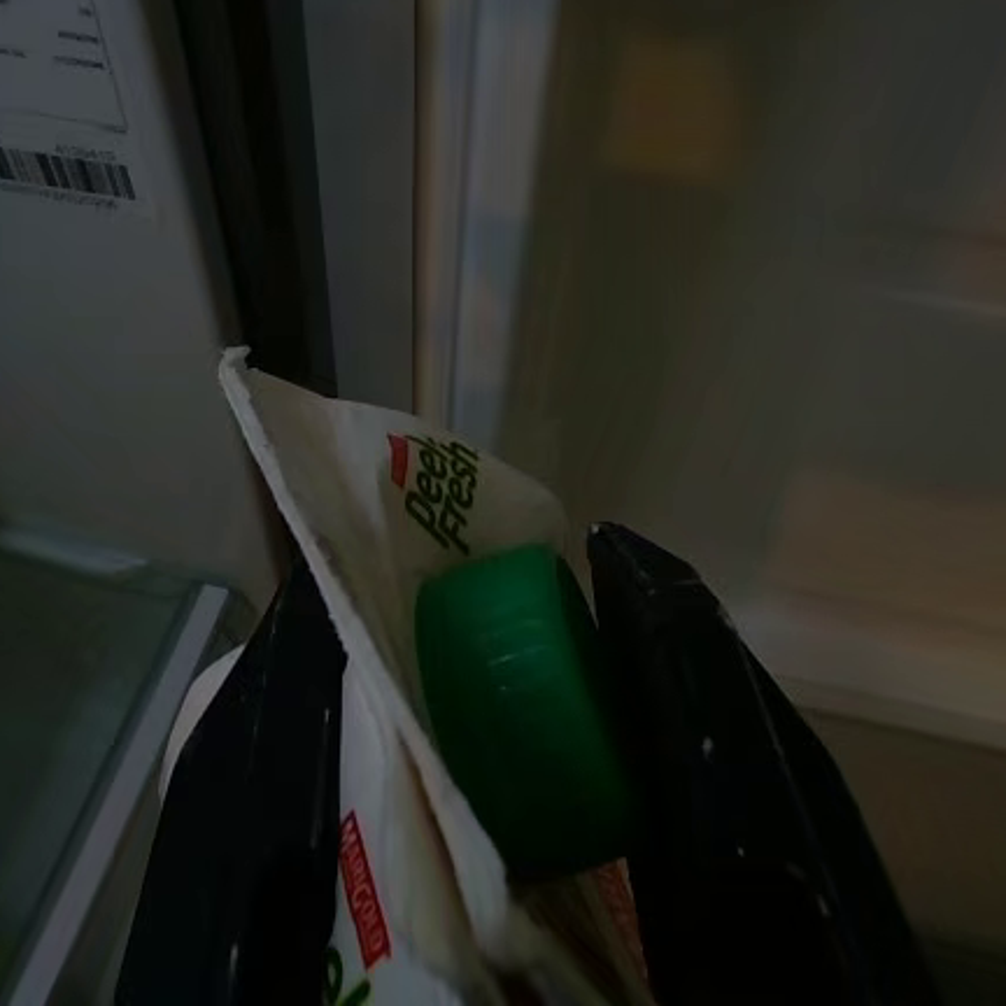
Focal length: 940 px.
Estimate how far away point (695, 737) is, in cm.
7.0
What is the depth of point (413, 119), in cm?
24.4
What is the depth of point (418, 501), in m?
0.099
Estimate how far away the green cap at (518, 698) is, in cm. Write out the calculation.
Physical size: about 2.8 cm
Edge pixels: (480, 558), (566, 875)
Size in the image = sqrt((566 - 480)^2 + (875 - 558)^2) = 328 px
Depth = focal length * physical size / size in the image = 940 * 2.8 / 328 = 8.0 cm
